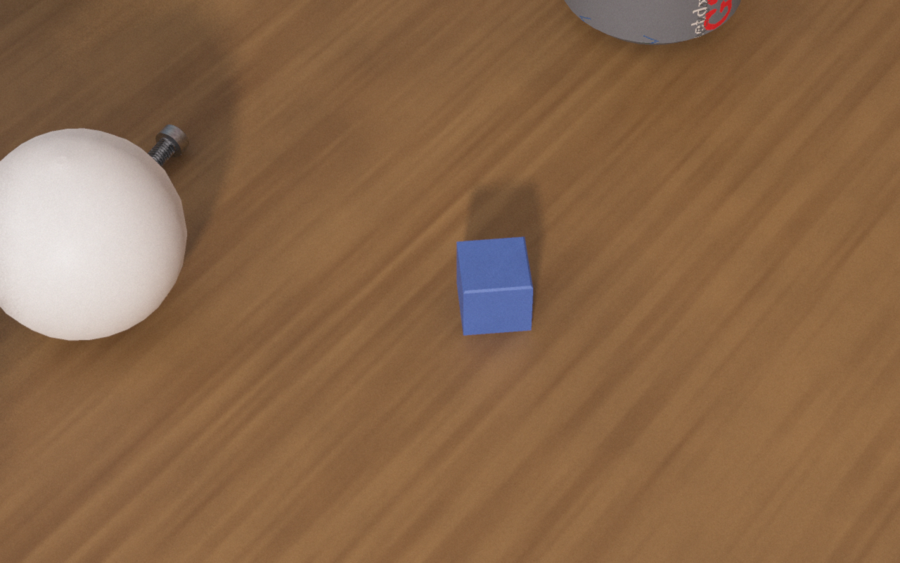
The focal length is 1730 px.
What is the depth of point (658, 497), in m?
0.444
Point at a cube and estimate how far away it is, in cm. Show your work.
Location: (494, 286)
Endpoints: (491, 239), (498, 332)
Size in the image = sqrt((498 - 491)^2 + (332 - 239)^2) = 93 px
Physical size ≈ 2.6 cm
Distance from the camera = focal length * physical size / size in the image = 1730 * 2.6 / 93 = 48.4 cm
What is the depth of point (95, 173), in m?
0.444
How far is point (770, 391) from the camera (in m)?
0.466
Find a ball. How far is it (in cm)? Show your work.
Location: (86, 234)
Endpoints: (93, 130), (93, 338)
Size in the image = 338 - 130 = 208 px
Physical size ≈ 5.5 cm
Distance from the camera = focal length * physical size / size in the image = 1730 * 5.5 / 208 = 45.7 cm
